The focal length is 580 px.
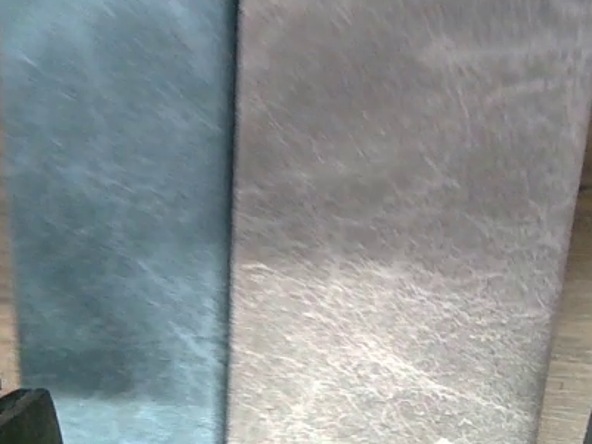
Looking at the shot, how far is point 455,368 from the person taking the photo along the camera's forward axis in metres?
0.107

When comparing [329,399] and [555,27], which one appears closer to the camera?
[555,27]

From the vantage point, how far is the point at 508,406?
104mm

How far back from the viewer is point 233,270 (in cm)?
12.5

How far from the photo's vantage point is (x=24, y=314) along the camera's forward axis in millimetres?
155

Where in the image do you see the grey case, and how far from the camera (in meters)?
[420,202], 0.105 meters

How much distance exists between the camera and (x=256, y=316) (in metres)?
0.124

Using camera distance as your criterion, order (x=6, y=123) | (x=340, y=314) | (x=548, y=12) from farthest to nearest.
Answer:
1. (x=6, y=123)
2. (x=340, y=314)
3. (x=548, y=12)

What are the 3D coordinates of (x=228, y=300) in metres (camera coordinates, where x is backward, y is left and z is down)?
(-0.130, 0.015, 0.017)

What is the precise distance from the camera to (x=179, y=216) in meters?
0.128

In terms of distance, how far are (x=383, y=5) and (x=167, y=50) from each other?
0.047 metres

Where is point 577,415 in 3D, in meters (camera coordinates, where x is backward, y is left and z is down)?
(-0.133, -0.067, 0.046)

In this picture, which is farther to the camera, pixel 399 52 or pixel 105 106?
pixel 105 106

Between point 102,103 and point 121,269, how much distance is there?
1.52 inches

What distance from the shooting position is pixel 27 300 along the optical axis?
0.503 ft

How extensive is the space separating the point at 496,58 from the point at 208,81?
0.057 m

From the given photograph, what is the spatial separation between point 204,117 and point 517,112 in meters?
0.062

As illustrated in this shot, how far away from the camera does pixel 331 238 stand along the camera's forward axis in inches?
4.47
